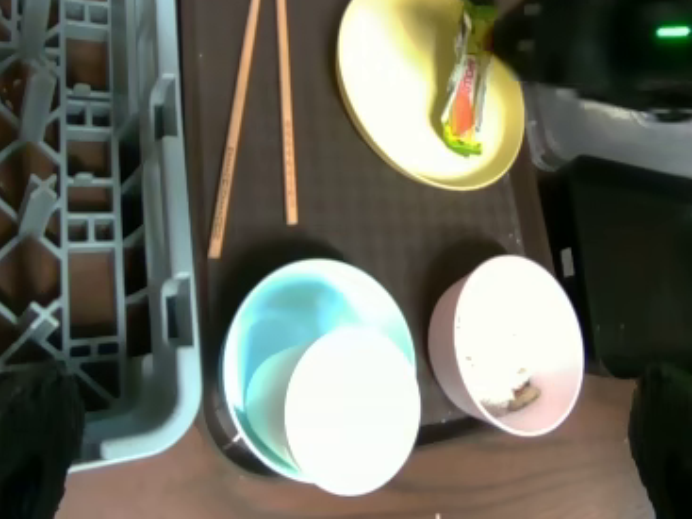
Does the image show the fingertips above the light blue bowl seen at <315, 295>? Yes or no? No.
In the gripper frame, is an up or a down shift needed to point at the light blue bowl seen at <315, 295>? Move down.
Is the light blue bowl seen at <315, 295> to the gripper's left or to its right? From what I can see, left.
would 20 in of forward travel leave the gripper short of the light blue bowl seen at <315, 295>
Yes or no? no
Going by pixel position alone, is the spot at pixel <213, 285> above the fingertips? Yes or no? Yes.
